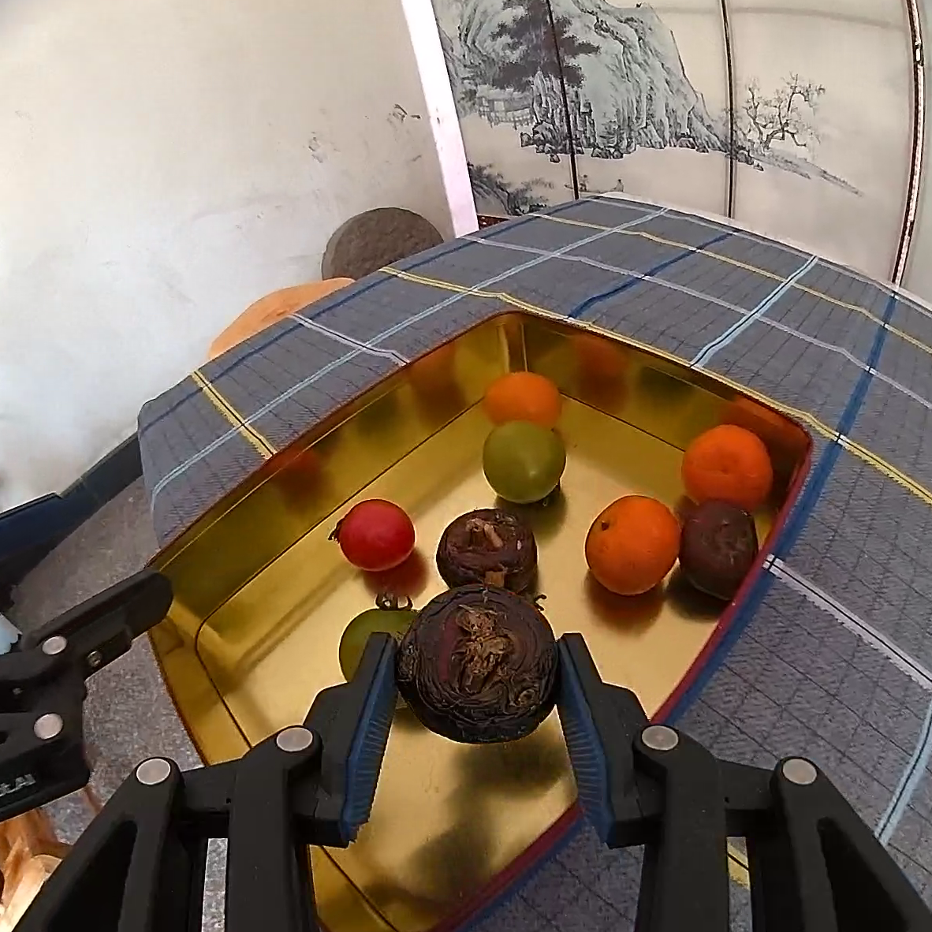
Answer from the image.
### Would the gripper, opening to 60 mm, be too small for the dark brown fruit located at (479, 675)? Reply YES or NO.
NO

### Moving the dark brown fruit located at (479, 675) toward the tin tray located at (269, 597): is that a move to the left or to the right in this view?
left

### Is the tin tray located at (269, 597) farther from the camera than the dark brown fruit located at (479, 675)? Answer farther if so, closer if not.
farther

